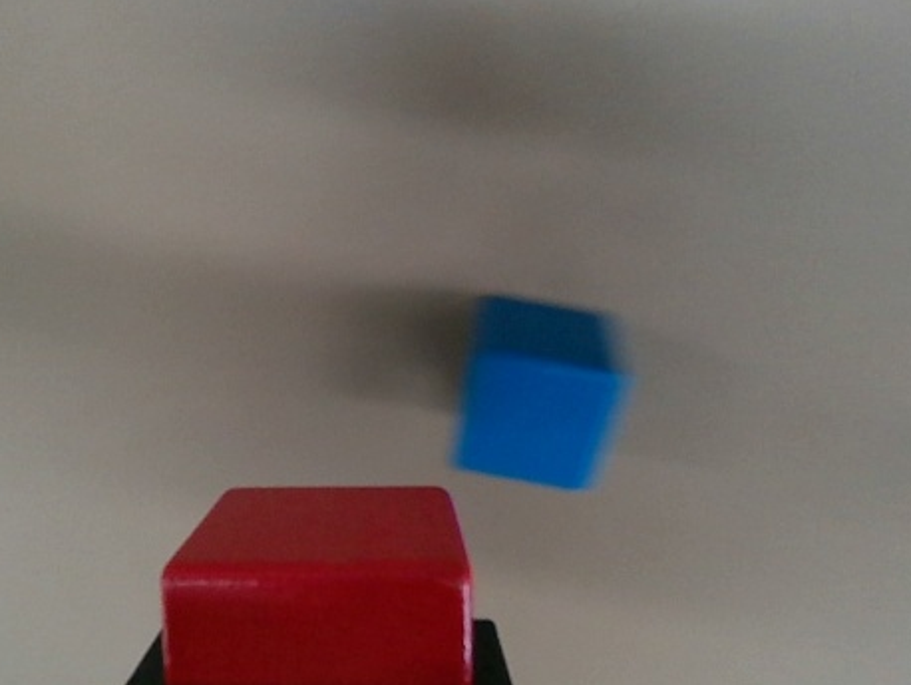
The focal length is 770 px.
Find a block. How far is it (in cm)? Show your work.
Pixel: (317, 634)
Edges: (166, 668), (470, 668)
Size in the image = 470 - 166 = 304 px
Actual size: about 5.1 cm
Distance = focal length * actual size / size in the image = 770 * 5.1 / 304 = 12.9 cm
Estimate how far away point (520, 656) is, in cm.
38.3
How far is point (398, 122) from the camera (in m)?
0.267
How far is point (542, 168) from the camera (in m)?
0.267
